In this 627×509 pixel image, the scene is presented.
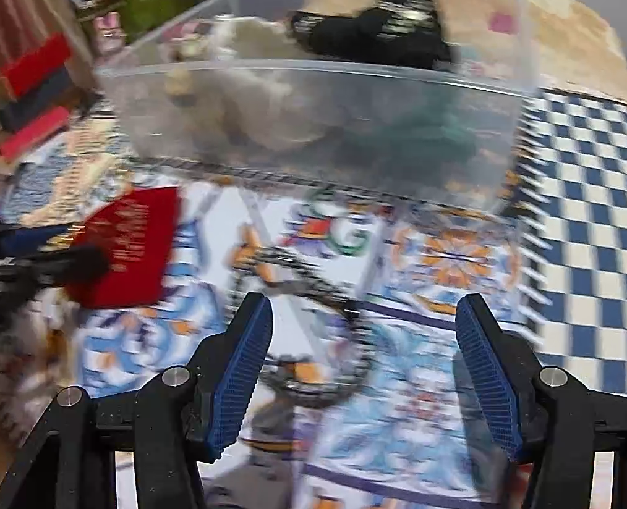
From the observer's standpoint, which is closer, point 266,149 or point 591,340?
point 591,340

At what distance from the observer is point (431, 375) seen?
0.134 m

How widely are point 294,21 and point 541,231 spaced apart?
0.166 meters

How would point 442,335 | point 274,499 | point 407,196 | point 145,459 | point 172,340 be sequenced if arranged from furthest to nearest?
point 407,196 > point 172,340 > point 442,335 > point 274,499 > point 145,459

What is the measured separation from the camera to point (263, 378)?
14.5 centimetres

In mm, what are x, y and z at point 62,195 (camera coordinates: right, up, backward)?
(-209, 41, -263)

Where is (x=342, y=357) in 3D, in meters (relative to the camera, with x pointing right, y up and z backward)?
(0.010, -0.040, -0.146)

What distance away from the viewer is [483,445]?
0.371 feet

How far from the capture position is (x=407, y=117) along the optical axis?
147 millimetres

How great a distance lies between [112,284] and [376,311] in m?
0.135

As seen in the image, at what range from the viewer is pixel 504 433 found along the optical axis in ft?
0.223

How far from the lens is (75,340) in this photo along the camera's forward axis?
172mm

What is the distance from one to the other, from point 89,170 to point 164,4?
154.6 centimetres

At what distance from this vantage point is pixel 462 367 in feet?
0.437

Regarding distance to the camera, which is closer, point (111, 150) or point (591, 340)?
point (591, 340)

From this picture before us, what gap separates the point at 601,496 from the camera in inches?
3.39

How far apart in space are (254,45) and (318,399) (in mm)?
190

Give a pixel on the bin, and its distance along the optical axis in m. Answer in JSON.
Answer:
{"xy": [323, 121], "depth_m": 0.169}
